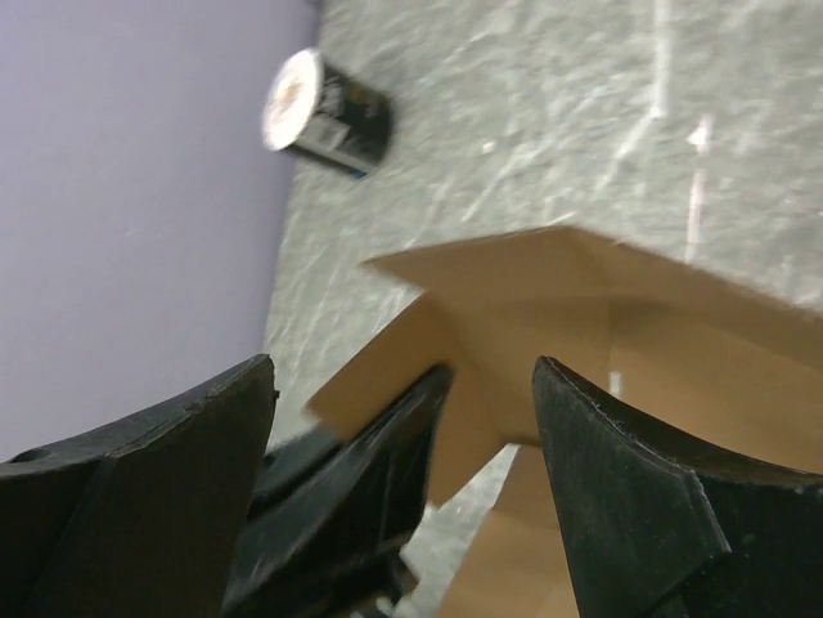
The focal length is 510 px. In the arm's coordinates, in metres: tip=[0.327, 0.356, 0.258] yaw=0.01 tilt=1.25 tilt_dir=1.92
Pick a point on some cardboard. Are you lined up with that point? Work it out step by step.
Cardboard: at (484, 309)
Going straight down, the gripper lands at: (685, 399)
Offset right in the image ≈ -0.009 m
Offset up in the image ≈ 0.027 m
Image right, in the arm's axes = (cos(yaw), sin(yaw)) = (cos(0.01), sin(0.01)) = (1.000, 0.010)
Image up, in the arm's axes = (-sin(yaw), cos(yaw)) = (-0.010, 1.000)
Move = offset right · image right + offset up · image up = -0.009 · (1.000, 0.010) + 0.027 · (-0.010, 1.000) = (-0.009, 0.027) m
Goal = tip + move = (0.327, 0.356) + (-0.009, 0.027) = (0.318, 0.383) m
Distance to move = √((-0.009)² + 0.027²) = 0.028 m
Lined up (within 0.02 m)? 0.028 ≥ 0.02, so no
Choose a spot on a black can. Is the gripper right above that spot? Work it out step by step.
Black can: at (322, 115)
Going straight down, the gripper lands at: (685, 399)
Offset right in the image ≈ -0.262 m
Offset up in the image ≈ 0.274 m
Image right, in the arm's axes = (cos(yaw), sin(yaw)) = (cos(0.01), sin(0.01)) = (1.000, 0.010)
Image up, in the arm's axes = (-sin(yaw), cos(yaw)) = (-0.010, 1.000)
Move = offset right · image right + offset up · image up = -0.262 · (1.000, 0.010) + 0.274 · (-0.010, 1.000) = (-0.265, 0.271) m
Goal = tip + move = (0.327, 0.356) + (-0.265, 0.271) = (0.062, 0.627) m
Distance to move = √((-0.265)² + 0.271²) = 0.379 m
Lined up (within 0.02 m)? 0.379 ≥ 0.02, so no
